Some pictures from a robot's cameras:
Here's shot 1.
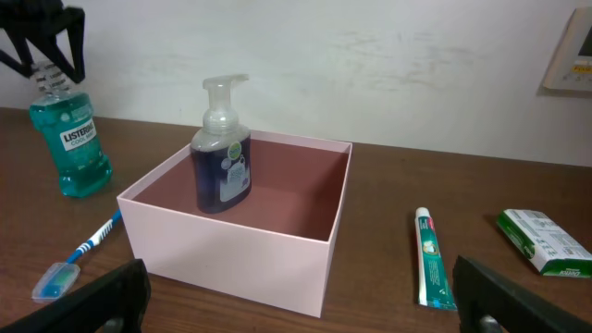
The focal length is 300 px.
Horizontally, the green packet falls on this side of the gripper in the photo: right
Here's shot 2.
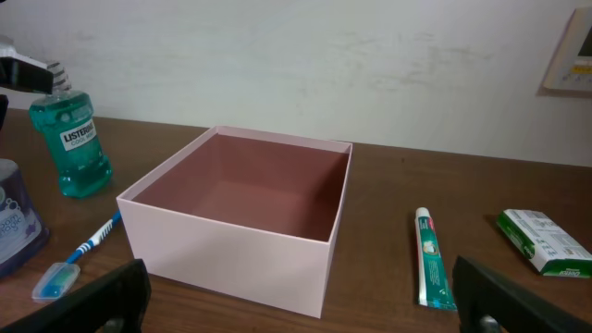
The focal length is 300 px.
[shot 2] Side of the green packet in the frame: right.
